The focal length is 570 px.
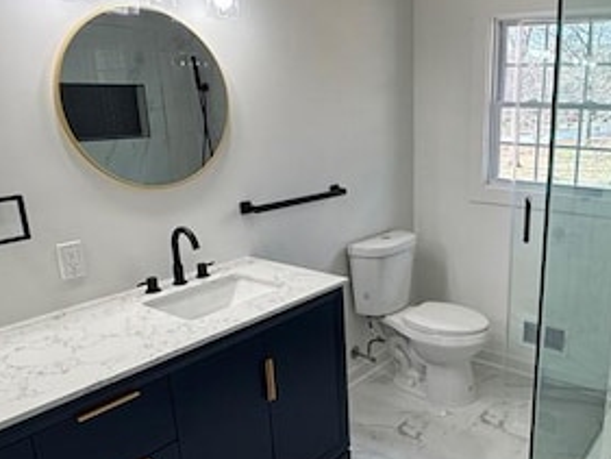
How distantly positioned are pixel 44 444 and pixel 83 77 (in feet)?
3.64

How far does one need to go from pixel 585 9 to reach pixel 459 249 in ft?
5.69

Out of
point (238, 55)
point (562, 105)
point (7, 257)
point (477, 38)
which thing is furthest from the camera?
point (477, 38)

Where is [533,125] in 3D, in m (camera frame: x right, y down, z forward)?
(1.18, -0.54, 2.76)

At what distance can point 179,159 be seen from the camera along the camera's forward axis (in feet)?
7.41

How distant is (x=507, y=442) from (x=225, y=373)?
140 centimetres

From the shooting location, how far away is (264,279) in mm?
2224

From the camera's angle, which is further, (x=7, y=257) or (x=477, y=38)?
(x=477, y=38)

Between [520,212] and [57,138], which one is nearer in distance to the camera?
[57,138]

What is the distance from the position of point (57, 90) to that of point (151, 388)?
944mm

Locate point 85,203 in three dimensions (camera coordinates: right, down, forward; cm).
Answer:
(-65, -7, 205)

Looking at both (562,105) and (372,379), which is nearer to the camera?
(562,105)

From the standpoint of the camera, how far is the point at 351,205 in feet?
9.61

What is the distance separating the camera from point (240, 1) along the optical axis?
2.35 meters

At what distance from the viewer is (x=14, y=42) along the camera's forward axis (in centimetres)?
188

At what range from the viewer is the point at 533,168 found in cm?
278

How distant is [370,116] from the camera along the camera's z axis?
116 inches

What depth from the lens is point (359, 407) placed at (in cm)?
285

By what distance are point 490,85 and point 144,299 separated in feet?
6.27

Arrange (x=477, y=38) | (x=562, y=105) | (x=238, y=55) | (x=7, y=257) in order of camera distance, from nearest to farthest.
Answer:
(x=562, y=105) → (x=7, y=257) → (x=238, y=55) → (x=477, y=38)

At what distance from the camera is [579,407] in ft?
6.60

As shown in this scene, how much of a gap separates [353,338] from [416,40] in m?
1.64

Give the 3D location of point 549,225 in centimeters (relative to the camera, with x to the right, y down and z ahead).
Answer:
(70, -1, 152)
